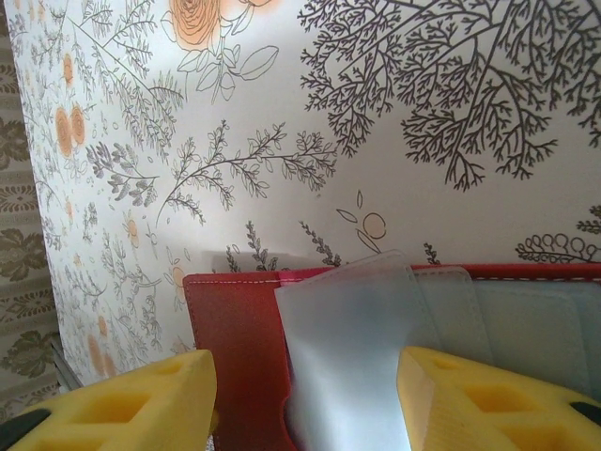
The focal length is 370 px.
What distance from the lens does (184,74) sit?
0.16 metres

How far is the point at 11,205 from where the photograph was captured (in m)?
0.45

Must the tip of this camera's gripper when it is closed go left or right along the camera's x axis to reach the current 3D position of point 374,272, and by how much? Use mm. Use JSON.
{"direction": "right", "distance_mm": 18}

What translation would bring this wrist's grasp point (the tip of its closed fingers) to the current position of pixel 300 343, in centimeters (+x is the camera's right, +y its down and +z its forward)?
(-0.2, 0.1, 2.1)

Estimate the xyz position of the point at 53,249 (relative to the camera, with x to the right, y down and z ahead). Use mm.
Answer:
(-271, 26, 393)

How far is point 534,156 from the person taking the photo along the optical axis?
0.237 ft

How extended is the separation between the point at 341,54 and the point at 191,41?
79 mm

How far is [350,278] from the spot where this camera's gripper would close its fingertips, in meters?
0.03

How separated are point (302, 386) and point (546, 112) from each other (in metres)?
0.10

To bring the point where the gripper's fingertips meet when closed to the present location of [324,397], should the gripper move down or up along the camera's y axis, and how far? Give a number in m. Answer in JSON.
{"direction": "down", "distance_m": 0.018}

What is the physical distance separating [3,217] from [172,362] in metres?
0.50

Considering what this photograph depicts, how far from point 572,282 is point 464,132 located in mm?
37

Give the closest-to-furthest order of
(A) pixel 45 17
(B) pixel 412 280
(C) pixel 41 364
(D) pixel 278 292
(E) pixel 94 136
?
(B) pixel 412 280 → (D) pixel 278 292 → (E) pixel 94 136 → (A) pixel 45 17 → (C) pixel 41 364

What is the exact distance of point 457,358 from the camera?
8.1 centimetres

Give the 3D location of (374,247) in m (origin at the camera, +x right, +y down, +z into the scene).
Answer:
(0.020, 0.006, 0.103)

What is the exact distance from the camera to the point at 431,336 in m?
0.09

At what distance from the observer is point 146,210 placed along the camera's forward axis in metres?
0.20

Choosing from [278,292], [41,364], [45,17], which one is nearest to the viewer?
[278,292]

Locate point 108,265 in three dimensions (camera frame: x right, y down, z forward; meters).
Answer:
(-0.145, 0.030, 0.270)

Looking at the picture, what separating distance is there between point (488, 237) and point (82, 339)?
41.2 cm

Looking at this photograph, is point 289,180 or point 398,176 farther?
point 289,180

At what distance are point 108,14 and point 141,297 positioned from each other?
0.17 metres

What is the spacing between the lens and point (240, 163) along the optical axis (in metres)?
0.14

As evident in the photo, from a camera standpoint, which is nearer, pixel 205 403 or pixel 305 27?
pixel 205 403

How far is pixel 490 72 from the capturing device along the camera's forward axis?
2.96 inches

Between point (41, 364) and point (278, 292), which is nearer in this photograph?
point (278, 292)

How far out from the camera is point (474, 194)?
0.08m
